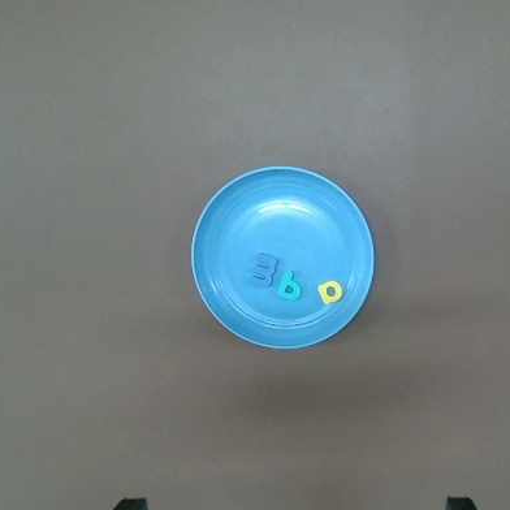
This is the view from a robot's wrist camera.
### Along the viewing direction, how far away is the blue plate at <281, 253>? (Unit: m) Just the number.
0.564

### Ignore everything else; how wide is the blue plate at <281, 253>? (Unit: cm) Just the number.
19.6

